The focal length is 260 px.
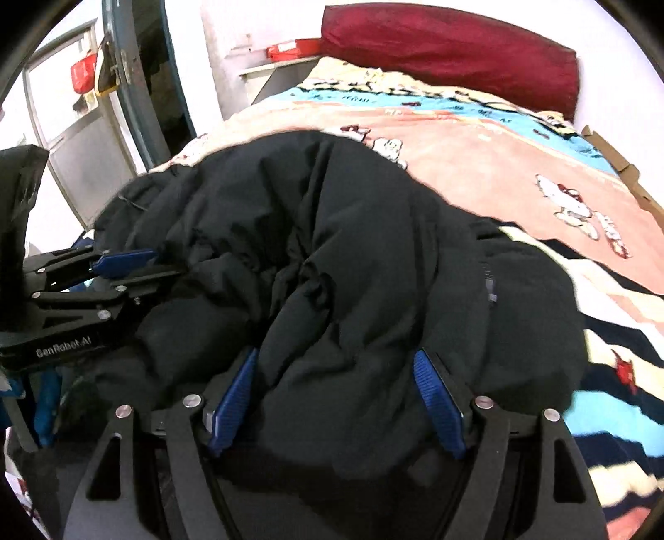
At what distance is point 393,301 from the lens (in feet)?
0.376

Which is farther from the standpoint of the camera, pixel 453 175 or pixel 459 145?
pixel 459 145

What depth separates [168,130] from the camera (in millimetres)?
1689

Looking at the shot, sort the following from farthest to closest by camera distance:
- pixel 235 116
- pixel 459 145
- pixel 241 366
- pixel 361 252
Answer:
pixel 235 116
pixel 459 145
pixel 361 252
pixel 241 366

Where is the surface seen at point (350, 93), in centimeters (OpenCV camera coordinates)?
(5.4, -77.1, 83.4)

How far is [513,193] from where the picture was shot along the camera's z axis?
0.345m

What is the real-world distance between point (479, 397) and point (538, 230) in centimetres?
34.9

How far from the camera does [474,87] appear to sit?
0.867 meters

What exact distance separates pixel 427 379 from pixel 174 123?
8.909 ft

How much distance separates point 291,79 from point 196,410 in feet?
4.965

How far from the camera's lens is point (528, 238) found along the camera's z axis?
0.260 m

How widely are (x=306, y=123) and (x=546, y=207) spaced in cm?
59.8

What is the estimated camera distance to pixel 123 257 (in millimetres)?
143

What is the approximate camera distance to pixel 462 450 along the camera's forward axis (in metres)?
0.054

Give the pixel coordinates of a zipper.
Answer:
[490, 287]

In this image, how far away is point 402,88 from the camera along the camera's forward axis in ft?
2.813

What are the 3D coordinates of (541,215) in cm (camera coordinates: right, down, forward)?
(33.5, -11.0, 30.8)

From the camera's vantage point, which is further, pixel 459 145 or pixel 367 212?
pixel 459 145
